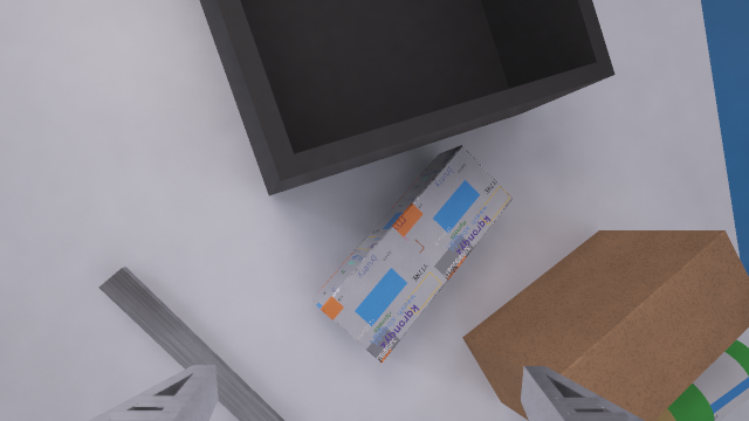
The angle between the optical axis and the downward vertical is 17°.
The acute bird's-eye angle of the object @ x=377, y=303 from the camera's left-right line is 48°.
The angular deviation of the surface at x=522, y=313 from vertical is 0°.
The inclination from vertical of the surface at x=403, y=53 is 90°.
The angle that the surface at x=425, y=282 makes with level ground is 0°.
